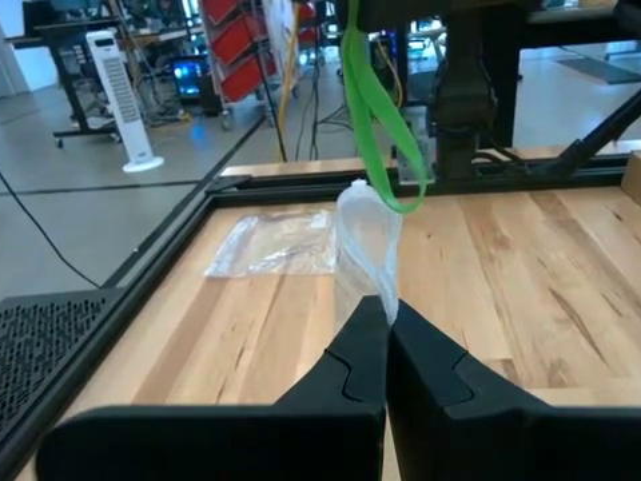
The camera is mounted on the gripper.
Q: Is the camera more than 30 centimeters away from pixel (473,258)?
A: yes
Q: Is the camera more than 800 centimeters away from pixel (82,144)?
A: no
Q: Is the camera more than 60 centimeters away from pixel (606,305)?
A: no
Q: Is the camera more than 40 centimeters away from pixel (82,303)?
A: yes
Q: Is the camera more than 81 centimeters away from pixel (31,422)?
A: no
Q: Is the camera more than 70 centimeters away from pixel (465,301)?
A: no
